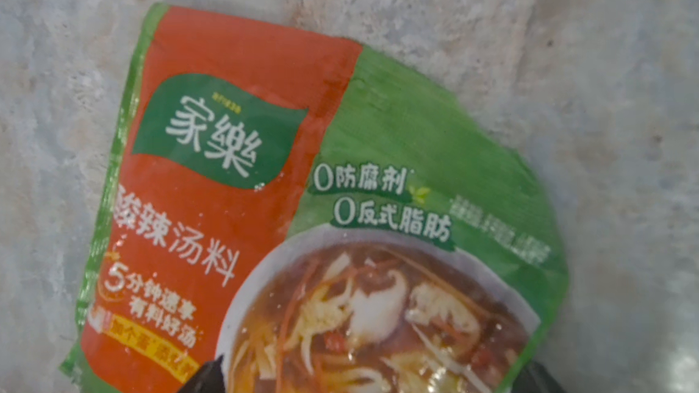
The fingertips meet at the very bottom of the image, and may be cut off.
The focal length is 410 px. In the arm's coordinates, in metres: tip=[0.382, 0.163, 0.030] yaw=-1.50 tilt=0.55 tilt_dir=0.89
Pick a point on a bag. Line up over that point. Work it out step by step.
Bag: pixel (293, 262)
Spot straight below the gripper: (366, 386)
Error right in the picture ~ -0.017 m
Error up in the picture ~ 0.025 m
Picture right, in the arm's axes = (cos(yaw), sin(yaw)) = (cos(-1.50), sin(-1.50)) = (0.071, -0.997)
Picture up, in the arm's axes = (-sin(yaw), cos(yaw)) = (0.997, 0.071)
Move = error right * picture right + error up * picture up = -0.017 * (0.071, -0.997) + 0.025 * (0.997, 0.071) = (0.024, 0.019) m
Target = tip + move = (0.382, 0.163) + (0.024, 0.019) = (0.406, 0.182) m
Length of the move = sqrt(0.024**2 + 0.019**2) = 0.031 m
Already lined up (within 0.02 m)? 0.031 >= 0.02, so no
